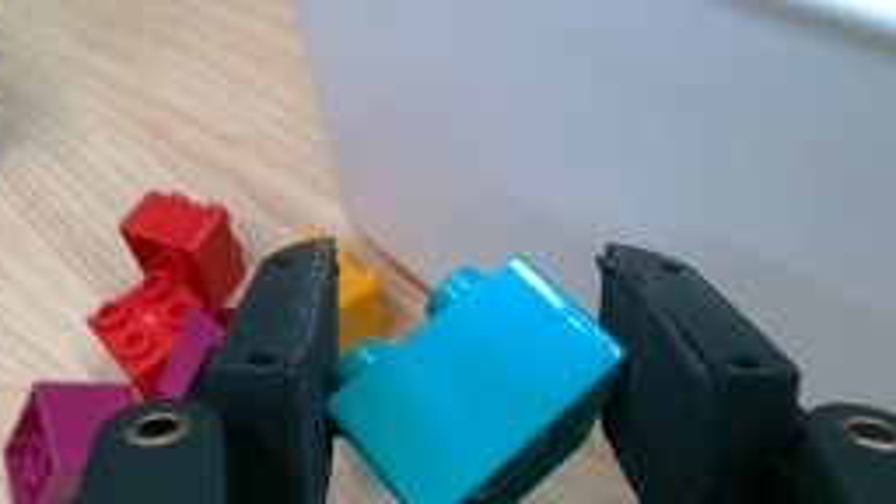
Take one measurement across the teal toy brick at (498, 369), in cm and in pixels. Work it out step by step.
Physical span ~ 3.2 cm
Opposite edges: (379, 477), (575, 302)
Apparent span = sqrt((575 - 379)**2 + (477 - 302)**2) = 263 px
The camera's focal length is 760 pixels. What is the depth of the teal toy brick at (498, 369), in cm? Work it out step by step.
Depth = focal length * physical span / apparent span = 760 * 3.2 / 263 = 9.2 cm
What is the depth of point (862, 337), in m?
0.13
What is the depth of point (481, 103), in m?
0.16
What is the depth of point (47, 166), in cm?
32.2
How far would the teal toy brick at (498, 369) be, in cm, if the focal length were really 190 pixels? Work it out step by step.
Depth = focal length * physical span / apparent span = 190 * 3.2 / 263 = 2.3 cm
